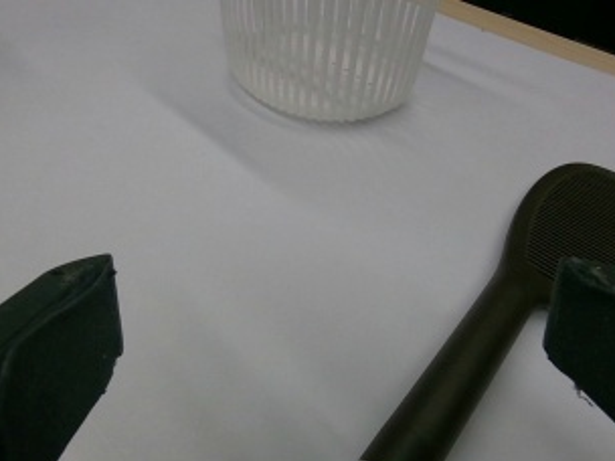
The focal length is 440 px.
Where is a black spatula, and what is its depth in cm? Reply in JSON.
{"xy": [494, 334], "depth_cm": 15.2}
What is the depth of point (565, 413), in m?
0.148
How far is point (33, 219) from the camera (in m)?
0.202
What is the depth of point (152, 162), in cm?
23.2
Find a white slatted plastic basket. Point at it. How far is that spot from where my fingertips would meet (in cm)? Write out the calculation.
Where the fingertips would meet: at (329, 267), depth: about 11.2 cm
White slatted plastic basket: at (328, 51), depth: about 22.1 cm
Forward = object depth - fingertip depth = 22.1 - 11.2 = 10.9 cm
Right of the fingertips: about 0.8 cm
Down from the fingertips: about -10.3 cm
Straight-line distance = sqrt(forward^2 + right^2 + down^2) = sqrt(10.9^2 + 0.8^2 + (-10.3)^2) = 15.0 cm
